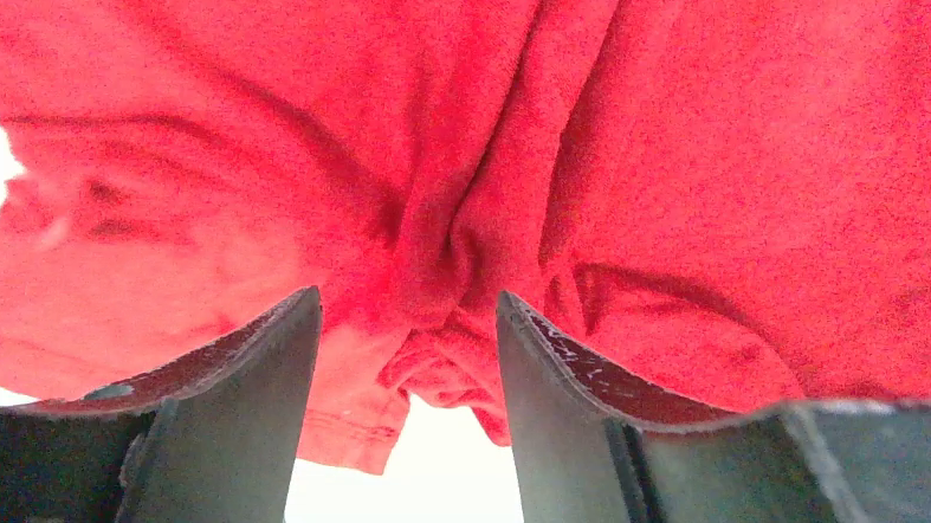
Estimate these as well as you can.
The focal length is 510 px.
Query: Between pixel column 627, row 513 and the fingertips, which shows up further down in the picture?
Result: Pixel column 627, row 513
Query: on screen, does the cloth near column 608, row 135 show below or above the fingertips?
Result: Above
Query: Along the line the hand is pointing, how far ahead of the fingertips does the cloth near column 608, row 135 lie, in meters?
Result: 0.051
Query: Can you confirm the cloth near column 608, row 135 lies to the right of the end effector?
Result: Yes
